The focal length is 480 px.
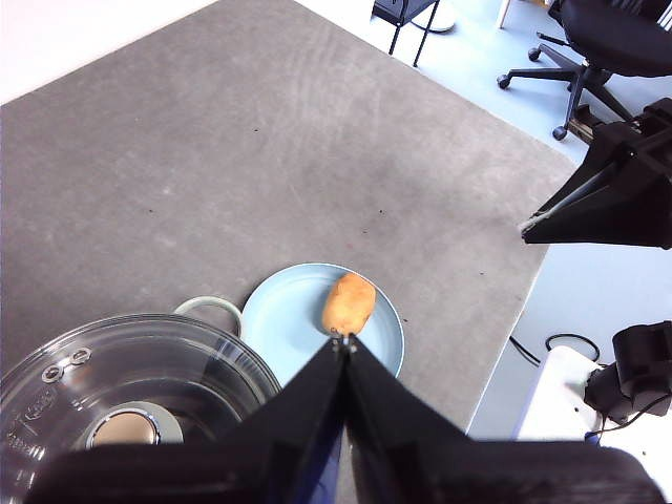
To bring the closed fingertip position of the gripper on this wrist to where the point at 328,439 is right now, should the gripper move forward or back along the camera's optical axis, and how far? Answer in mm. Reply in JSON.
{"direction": "back", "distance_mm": 32}

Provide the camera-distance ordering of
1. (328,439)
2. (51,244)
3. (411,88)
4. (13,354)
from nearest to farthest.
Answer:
(328,439) < (13,354) < (51,244) < (411,88)

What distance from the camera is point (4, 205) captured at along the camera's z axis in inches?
23.67

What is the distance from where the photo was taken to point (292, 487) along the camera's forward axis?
69 millimetres

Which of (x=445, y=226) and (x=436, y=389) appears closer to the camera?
(x=436, y=389)

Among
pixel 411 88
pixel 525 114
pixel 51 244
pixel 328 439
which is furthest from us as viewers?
pixel 525 114

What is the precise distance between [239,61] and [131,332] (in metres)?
0.589

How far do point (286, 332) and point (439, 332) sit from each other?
7.89 inches

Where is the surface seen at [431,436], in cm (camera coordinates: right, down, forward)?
(1.4, 3.0, 7.9)

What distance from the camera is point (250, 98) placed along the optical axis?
2.631 feet

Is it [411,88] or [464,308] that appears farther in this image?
[411,88]

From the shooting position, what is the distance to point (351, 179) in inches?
29.35

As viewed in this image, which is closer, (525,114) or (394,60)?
(394,60)

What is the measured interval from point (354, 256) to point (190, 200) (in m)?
0.241

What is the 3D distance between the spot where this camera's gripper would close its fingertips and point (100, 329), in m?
0.357

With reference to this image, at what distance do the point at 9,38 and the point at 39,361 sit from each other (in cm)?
50.4

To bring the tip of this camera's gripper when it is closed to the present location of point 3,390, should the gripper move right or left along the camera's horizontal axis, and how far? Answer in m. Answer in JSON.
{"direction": "left", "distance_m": 0.262}

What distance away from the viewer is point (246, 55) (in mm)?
864

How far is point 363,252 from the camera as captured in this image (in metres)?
0.673

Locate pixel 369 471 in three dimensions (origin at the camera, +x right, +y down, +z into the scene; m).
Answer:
(0.005, 0.041, 0.090)

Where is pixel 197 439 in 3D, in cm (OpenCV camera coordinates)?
(-13.8, 17.6, 45.2)

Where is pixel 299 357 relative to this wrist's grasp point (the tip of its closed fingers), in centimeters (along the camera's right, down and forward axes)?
(-5.2, 9.8, 43.4)

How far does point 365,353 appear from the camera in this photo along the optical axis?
117 millimetres

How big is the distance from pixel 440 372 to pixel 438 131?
448mm

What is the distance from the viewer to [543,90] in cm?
245.8

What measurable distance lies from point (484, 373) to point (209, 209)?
42.5 cm

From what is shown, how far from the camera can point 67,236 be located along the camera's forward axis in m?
0.594
